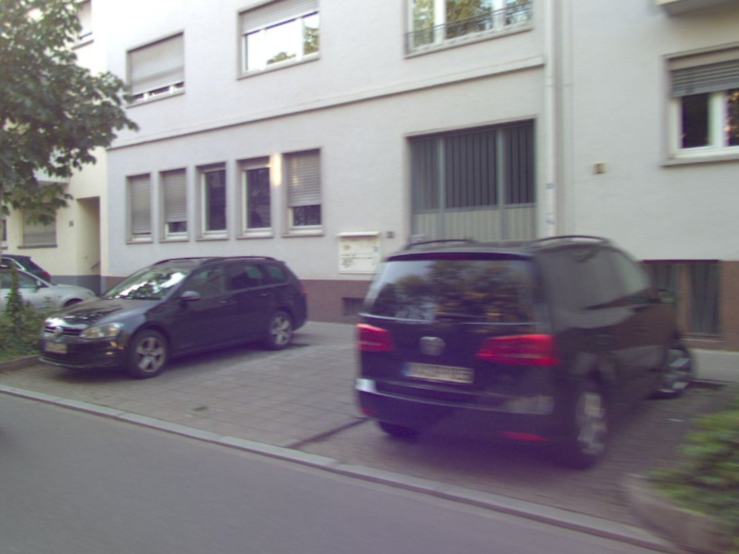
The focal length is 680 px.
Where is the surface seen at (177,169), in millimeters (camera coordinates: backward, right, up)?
(-15996, -4682, 2537)

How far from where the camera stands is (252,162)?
14753 millimetres

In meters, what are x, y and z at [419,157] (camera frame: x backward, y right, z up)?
(-12.85, 0.89, 2.16)

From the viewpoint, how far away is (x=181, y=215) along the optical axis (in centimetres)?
1601

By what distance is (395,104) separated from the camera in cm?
1252

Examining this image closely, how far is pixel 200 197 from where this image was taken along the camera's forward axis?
51.5 feet

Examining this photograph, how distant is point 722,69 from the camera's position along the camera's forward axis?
978 cm

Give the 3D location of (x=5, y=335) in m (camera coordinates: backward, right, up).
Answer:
(-5.77, -3.27, -0.52)

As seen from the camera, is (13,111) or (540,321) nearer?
(540,321)

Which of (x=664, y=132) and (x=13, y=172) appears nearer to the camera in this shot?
(x=13, y=172)

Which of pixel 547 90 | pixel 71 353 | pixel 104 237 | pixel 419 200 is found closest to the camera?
pixel 71 353

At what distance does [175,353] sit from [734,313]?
24.3ft

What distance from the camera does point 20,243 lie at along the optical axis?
20232mm

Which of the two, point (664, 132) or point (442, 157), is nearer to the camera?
point (664, 132)

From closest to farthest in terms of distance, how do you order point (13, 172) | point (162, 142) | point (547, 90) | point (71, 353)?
point (71, 353)
point (13, 172)
point (547, 90)
point (162, 142)

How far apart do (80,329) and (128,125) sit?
373cm

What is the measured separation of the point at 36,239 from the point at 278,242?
32.8 feet

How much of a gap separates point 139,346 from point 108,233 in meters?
10.3

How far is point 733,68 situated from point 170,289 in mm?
8540

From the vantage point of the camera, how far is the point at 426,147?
1333 cm

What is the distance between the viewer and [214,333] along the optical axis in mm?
9388

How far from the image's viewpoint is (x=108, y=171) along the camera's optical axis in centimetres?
1747

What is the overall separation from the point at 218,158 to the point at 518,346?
38.3 ft
